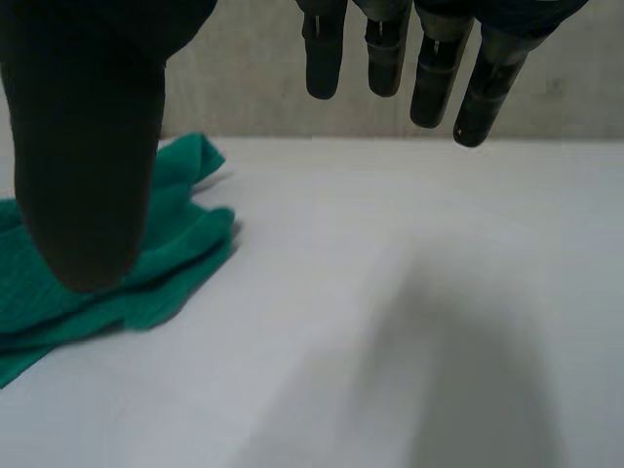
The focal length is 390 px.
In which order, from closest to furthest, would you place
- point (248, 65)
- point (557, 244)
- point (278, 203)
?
point (557, 244), point (278, 203), point (248, 65)

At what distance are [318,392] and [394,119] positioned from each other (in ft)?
1.68

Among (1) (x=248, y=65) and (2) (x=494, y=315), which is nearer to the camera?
(2) (x=494, y=315)

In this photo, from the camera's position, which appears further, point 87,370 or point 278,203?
point 278,203

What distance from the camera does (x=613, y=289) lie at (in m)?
0.27

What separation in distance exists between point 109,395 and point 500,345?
24.4cm

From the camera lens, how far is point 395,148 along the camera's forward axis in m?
0.60

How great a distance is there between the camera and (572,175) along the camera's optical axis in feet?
1.43

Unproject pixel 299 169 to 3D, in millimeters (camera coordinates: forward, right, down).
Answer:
(566, -13, -90)

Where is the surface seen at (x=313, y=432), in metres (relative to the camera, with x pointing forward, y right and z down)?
(0.199, 0.003, 0.105)

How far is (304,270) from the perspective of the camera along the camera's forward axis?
32.8cm

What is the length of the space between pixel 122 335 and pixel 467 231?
0.992 ft

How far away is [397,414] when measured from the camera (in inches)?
8.05

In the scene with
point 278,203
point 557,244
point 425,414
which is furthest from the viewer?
point 278,203

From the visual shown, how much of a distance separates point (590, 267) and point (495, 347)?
0.399 feet

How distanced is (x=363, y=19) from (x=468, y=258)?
441mm

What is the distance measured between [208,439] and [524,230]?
307 millimetres

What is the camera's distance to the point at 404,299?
0.28 meters

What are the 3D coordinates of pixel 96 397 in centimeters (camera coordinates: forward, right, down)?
(23.6, -13.2, 10.3)

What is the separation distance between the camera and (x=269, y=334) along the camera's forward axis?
0.27 meters

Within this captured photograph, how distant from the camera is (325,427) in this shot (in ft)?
0.66

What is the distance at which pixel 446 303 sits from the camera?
0.896 feet

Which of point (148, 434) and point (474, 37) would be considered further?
point (474, 37)
